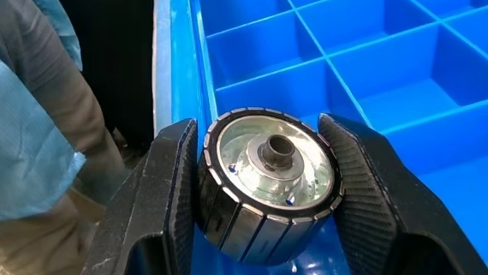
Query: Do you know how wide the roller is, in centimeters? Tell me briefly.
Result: I'd put it at 3.3 centimeters.
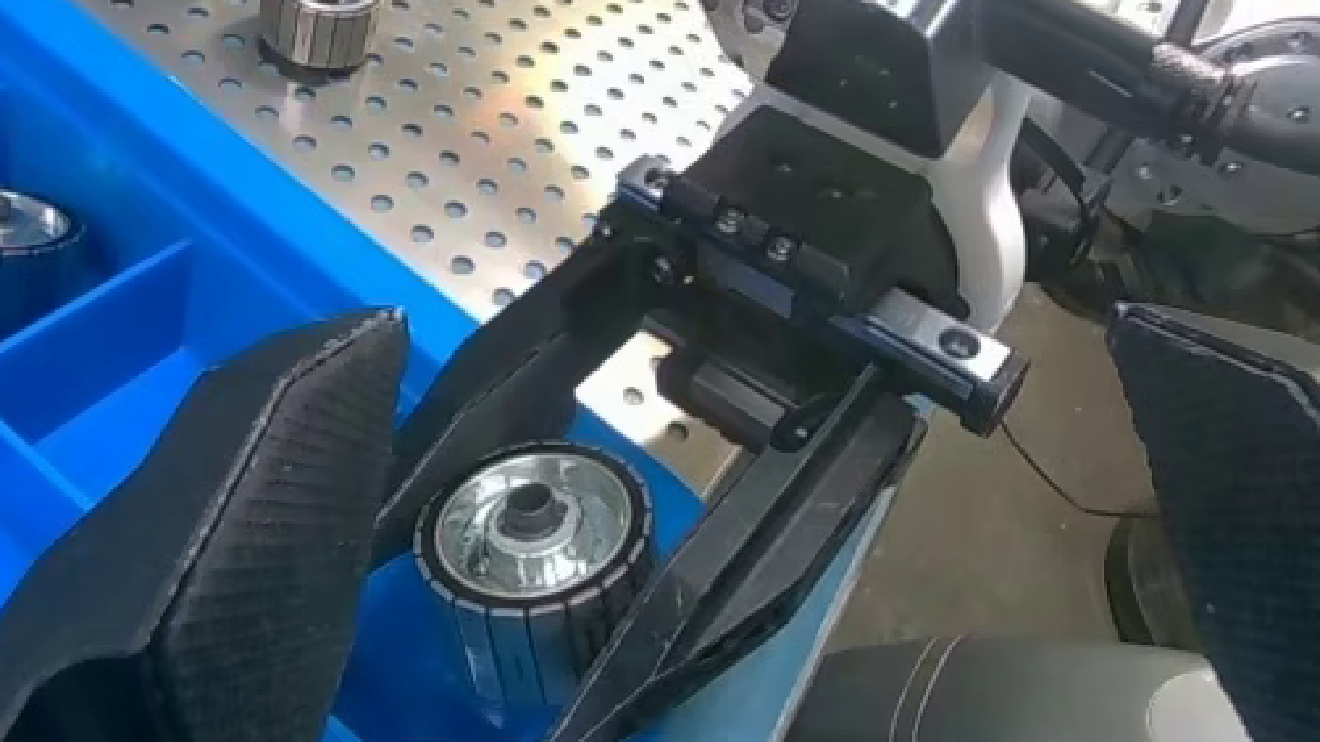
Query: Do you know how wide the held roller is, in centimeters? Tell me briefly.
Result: I'd put it at 3.2 centimeters.
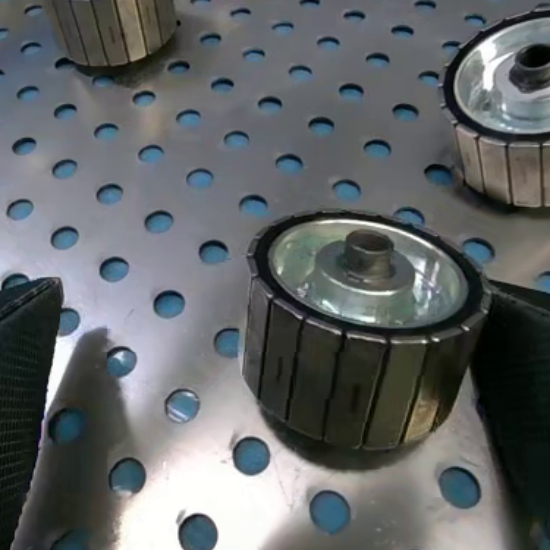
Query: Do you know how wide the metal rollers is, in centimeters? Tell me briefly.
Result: I'd put it at 3.2 centimeters.
